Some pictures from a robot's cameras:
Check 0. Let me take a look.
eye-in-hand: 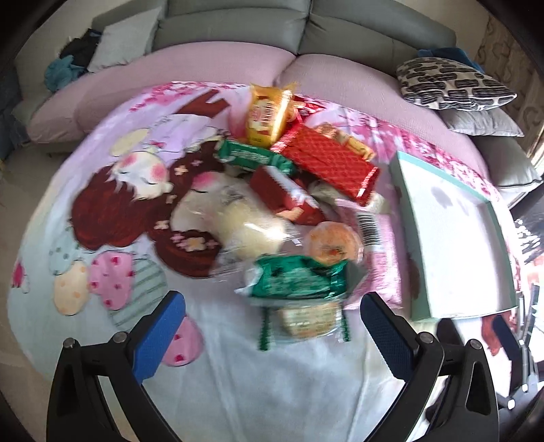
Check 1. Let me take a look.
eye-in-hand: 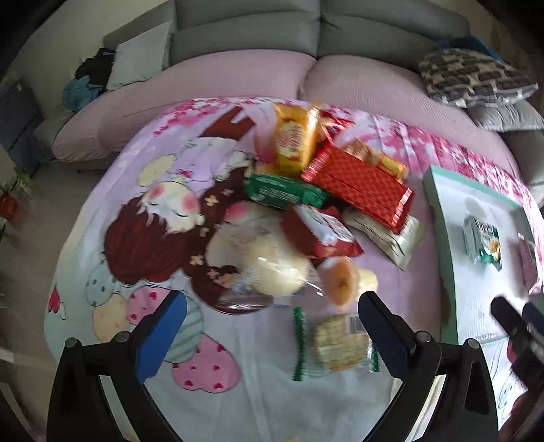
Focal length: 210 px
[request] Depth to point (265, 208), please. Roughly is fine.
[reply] 9 inches
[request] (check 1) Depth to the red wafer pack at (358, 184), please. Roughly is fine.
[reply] 8 inches
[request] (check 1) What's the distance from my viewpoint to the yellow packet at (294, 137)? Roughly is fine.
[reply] 8 inches
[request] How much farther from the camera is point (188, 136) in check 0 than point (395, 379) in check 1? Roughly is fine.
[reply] 4 inches
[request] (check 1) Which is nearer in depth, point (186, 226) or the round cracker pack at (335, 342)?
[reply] the round cracker pack at (335, 342)
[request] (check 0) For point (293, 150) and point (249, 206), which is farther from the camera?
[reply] point (293, 150)
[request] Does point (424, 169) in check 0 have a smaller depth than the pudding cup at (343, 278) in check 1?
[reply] no
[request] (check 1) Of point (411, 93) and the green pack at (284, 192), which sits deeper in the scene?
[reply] point (411, 93)
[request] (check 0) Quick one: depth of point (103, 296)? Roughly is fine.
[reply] 6 inches
